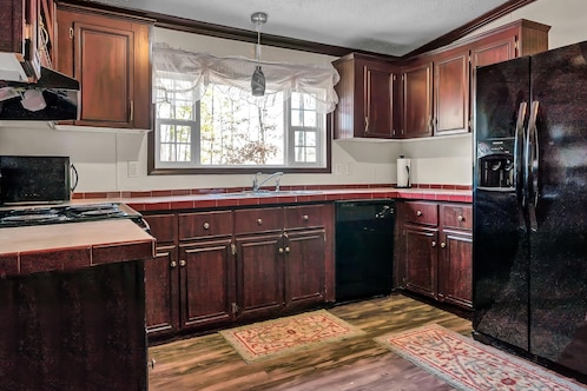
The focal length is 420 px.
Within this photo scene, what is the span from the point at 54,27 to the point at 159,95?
0.86 m

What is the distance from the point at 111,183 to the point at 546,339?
120 inches

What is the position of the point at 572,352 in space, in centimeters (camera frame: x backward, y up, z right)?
(-223, -83, 148)

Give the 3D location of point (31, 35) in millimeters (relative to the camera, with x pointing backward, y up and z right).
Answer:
(-1199, 454, -744)

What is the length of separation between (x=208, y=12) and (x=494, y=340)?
3.11 metres

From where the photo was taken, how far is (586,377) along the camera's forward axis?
220cm

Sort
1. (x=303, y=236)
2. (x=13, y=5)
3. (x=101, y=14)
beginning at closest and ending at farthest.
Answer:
(x=13, y=5)
(x=101, y=14)
(x=303, y=236)

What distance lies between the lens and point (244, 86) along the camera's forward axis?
3613mm

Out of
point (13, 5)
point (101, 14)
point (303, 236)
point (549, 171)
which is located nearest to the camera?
point (13, 5)

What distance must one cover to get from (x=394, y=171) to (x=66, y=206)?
3.22 meters

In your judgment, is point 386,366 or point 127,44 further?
point 127,44

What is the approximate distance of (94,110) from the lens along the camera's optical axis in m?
2.80

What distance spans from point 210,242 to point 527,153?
6.70 feet

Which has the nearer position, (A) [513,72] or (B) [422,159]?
(A) [513,72]

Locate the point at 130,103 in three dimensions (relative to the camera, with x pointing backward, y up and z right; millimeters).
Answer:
(-2896, 636, -1118)

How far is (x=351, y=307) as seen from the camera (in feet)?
11.4

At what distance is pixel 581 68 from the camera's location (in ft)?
6.98

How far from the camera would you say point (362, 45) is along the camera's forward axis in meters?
4.17

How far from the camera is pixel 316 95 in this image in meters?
3.92

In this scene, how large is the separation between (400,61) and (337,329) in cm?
256

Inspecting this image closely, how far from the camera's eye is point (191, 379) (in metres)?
2.33

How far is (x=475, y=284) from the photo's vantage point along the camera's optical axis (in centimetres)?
275

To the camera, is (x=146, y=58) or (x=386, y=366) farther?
(x=146, y=58)
